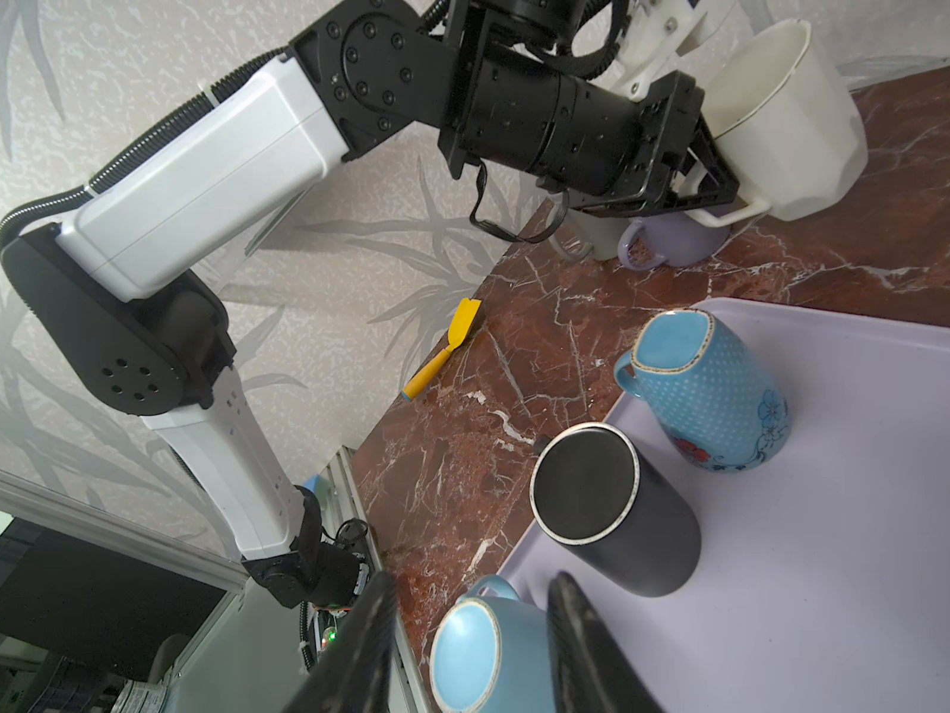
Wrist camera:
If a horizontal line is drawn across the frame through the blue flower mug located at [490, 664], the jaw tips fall above it.
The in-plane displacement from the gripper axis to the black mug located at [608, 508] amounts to 9 centimeters to the right and 9 centimeters down.
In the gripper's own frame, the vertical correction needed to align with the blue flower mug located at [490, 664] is 16 centimeters down.
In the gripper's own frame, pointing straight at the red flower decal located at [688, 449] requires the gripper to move down.
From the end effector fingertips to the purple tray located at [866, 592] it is 26 centimeters.
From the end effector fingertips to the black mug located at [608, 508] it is 17 centimeters.
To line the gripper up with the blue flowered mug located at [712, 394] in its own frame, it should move 16 centimeters to the right and 4 centimeters down.
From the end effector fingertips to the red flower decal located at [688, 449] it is 26 centimeters.
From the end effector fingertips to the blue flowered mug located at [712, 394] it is 22 centimeters.
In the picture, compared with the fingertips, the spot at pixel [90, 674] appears lower.
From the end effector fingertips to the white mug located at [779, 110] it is 32 centimeters.
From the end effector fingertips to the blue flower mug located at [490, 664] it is 17 centimeters.
